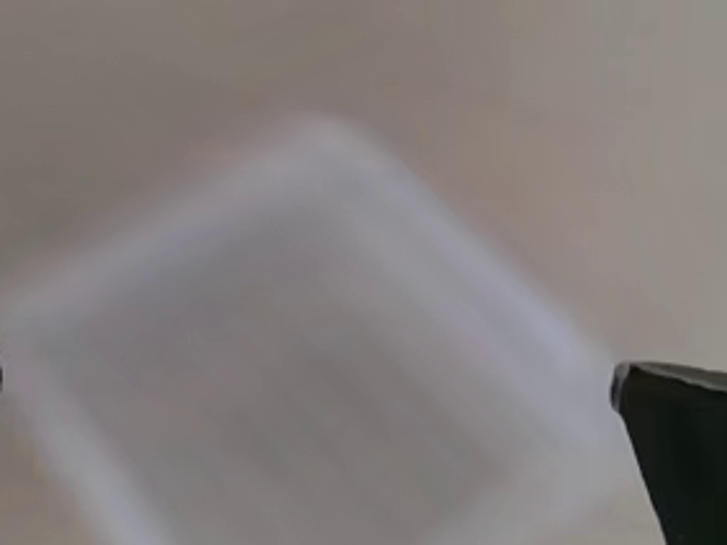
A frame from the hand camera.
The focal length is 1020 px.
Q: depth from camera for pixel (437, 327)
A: That's 274 millimeters.
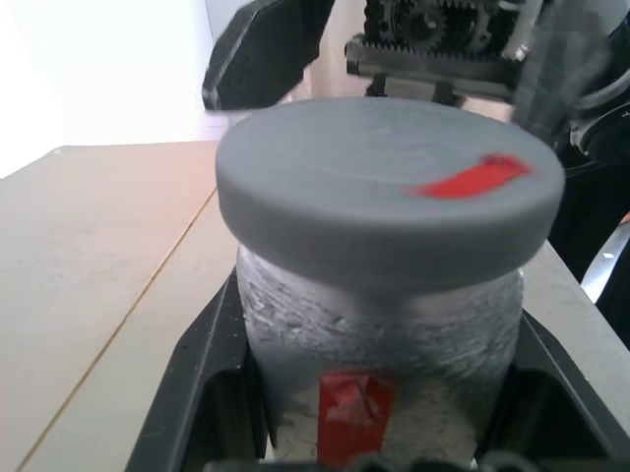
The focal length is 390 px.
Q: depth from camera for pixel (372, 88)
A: That's 139 millimeters.
